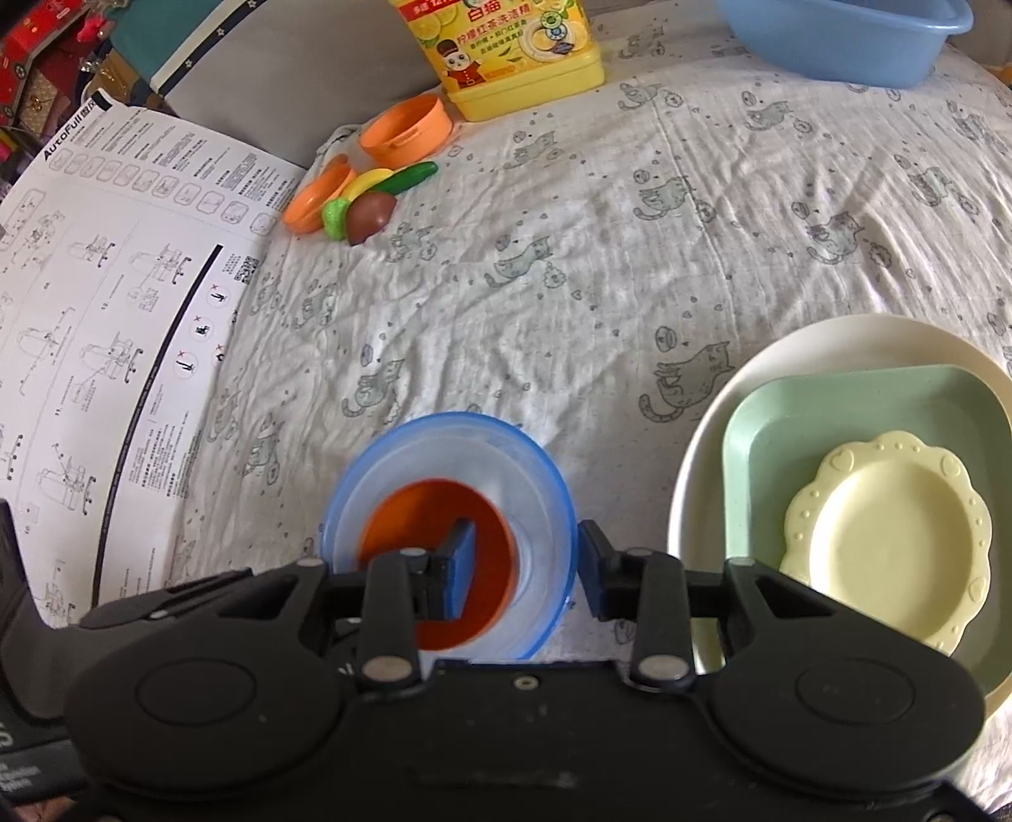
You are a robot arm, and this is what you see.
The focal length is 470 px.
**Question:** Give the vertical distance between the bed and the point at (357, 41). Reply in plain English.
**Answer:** The point at (357, 41) is 4.3 inches above the bed.

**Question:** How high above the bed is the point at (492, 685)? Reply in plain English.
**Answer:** Measured up from the bed, the point at (492, 685) is at 5.5 inches.

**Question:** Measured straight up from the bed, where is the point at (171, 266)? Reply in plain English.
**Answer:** Measured up from the bed, the point at (171, 266) is at 2.7 inches.

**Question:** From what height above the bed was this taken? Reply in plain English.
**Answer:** The lens's height over the bed is 7.7 inches.

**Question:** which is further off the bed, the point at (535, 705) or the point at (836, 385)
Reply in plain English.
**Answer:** The one that's higher is the point at (535, 705).

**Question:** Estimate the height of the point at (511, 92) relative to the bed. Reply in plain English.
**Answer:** Relative to the bed, the height of the point at (511, 92) is 0.8 inches.

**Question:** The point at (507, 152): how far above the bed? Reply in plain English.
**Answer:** Relative to the bed, the height of the point at (507, 152) is 0.0 inches.

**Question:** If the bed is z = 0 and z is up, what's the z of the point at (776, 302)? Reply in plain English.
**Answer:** The point at (776, 302) is 0.0 inches above the bed.

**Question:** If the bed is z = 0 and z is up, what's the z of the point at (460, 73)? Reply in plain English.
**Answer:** The point at (460, 73) is 2.2 inches above the bed.

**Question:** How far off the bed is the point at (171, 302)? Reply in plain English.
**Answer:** Measured up from the bed, the point at (171, 302) is at 1.9 inches.

